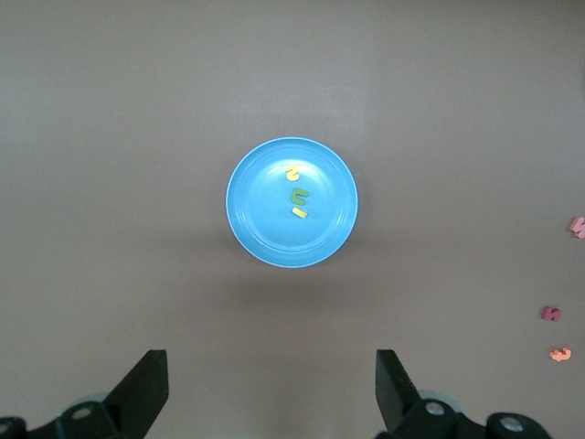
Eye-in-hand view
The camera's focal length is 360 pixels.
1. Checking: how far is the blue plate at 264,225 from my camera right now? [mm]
551 mm
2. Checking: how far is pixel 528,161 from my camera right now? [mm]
548 mm
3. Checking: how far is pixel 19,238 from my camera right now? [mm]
562 mm
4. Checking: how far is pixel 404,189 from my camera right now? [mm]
554 mm
